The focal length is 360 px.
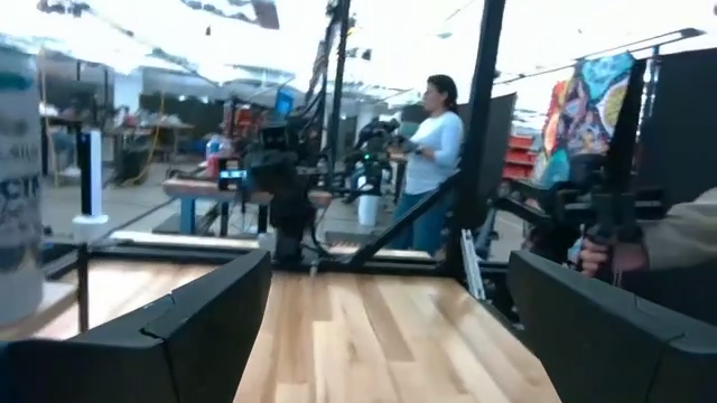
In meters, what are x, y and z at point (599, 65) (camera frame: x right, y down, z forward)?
(1.512, -0.881, 2.268)

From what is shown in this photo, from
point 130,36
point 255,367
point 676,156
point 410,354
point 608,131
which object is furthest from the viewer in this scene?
point 130,36

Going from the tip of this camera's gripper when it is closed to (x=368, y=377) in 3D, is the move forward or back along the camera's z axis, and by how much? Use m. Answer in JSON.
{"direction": "forward", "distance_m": 0.322}

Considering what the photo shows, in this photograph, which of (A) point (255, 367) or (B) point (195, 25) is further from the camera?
(B) point (195, 25)

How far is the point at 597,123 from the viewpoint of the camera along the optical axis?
7.291 feet

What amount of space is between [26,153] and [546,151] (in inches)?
119.58

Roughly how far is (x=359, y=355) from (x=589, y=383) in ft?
1.421

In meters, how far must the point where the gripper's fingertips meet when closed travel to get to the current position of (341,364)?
0.387

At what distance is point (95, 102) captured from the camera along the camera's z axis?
14.554ft

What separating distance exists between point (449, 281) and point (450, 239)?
3.63 inches

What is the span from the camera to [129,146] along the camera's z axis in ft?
15.295

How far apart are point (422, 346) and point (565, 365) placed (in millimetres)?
462

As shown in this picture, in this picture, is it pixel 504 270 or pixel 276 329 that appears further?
pixel 504 270

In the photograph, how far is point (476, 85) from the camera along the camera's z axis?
729 mm

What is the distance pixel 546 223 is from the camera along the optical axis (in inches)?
33.88

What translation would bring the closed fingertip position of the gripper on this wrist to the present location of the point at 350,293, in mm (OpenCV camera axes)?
(-30, 144, 554)

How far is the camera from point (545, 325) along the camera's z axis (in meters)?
0.089

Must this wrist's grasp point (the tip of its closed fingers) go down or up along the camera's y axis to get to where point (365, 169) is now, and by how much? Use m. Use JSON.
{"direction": "up", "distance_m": 0.203}

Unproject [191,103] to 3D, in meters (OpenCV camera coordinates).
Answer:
(-2.195, -1.310, 4.665)

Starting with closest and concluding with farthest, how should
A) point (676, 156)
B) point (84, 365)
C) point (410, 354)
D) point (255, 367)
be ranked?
point (84, 365), point (255, 367), point (410, 354), point (676, 156)

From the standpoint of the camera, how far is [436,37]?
13.103 feet

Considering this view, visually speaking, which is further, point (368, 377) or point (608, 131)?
point (608, 131)

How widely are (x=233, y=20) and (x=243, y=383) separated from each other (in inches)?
196.21

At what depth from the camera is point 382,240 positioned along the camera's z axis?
0.762m

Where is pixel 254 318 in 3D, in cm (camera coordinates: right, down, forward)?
(-2.8, 3.0, 9.4)

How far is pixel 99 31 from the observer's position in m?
4.346

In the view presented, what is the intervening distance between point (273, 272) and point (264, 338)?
0.241 meters
